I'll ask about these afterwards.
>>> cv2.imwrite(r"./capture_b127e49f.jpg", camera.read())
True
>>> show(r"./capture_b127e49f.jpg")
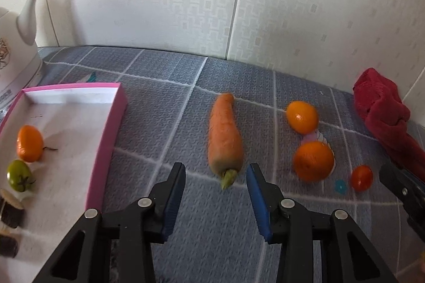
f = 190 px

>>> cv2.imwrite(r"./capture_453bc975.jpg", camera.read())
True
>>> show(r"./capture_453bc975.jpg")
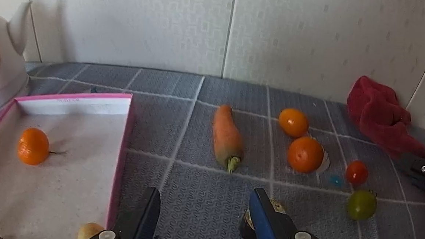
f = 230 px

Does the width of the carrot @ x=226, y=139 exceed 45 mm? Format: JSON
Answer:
{"result": false}
